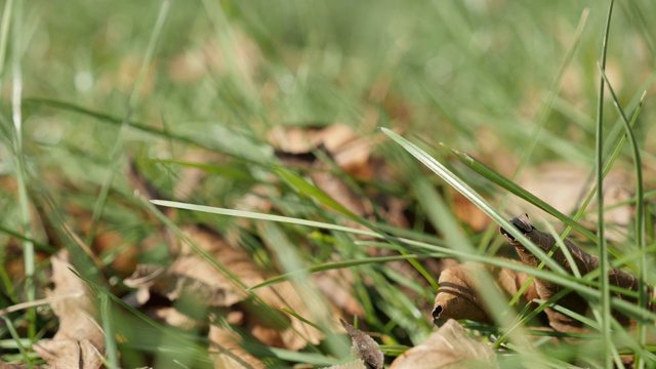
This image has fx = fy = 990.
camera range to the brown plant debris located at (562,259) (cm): 28.9
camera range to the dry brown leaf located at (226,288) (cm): 34.9
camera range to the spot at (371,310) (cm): 34.7
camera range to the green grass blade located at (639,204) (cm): 26.8
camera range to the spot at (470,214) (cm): 42.9
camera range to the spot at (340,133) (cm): 47.6
